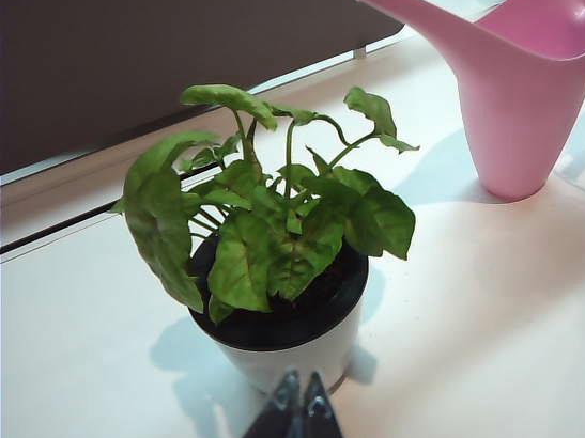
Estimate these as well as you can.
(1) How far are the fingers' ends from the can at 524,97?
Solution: It measures 38.9 centimetres.
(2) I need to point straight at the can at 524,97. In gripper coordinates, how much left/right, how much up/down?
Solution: To line the gripper up with the can at 524,97 in its own frame, it should move 15.7 centimetres to the right and 5.2 centimetres down.
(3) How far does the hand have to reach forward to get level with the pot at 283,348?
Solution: Close to 15.7 centimetres.
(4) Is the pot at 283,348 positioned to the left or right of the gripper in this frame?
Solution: Left!
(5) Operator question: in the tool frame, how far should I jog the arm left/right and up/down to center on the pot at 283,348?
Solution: It's 3.5 centimetres to the left and 15.5 centimetres down.
